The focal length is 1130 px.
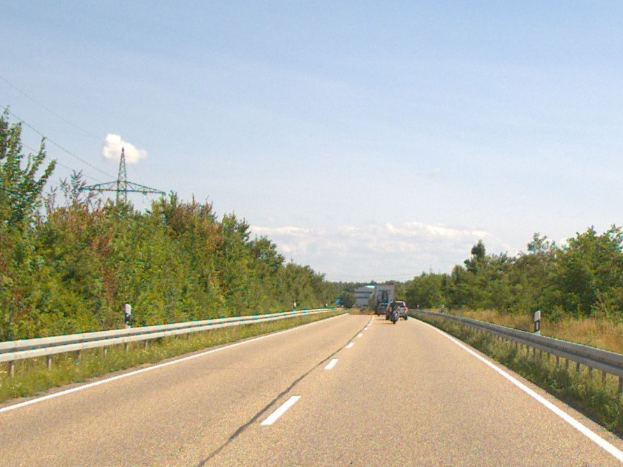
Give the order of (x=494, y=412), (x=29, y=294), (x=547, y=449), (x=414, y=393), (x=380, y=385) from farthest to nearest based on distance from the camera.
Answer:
(x=29, y=294), (x=380, y=385), (x=414, y=393), (x=494, y=412), (x=547, y=449)

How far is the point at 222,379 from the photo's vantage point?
71.1 ft

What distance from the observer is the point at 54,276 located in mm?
36323

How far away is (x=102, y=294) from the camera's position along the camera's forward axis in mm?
37926

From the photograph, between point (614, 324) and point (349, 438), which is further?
point (614, 324)

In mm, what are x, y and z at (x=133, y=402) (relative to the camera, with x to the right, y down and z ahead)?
(-2626, 2409, 17092)

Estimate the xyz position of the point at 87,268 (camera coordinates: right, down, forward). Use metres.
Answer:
(-7.05, 1.08, 36.80)

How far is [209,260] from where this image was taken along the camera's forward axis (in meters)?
57.3

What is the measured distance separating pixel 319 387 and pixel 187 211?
132 ft

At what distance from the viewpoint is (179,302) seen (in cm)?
4958

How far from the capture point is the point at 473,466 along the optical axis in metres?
10.2

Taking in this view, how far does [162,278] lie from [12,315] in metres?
19.5

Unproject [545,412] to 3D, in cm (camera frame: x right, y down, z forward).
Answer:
(314, 231, 1489)

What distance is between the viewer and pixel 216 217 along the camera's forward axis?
236 feet

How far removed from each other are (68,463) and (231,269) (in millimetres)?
51902

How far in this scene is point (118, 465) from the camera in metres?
10.5

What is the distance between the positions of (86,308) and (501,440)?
25.2m

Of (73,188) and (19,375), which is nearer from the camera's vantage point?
(19,375)

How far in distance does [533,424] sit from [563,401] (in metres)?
3.15

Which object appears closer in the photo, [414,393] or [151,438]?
[151,438]

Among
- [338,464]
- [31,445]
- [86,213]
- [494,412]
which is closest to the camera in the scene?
[338,464]

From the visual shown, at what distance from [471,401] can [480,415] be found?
6.93 ft

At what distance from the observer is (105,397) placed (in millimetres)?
17836
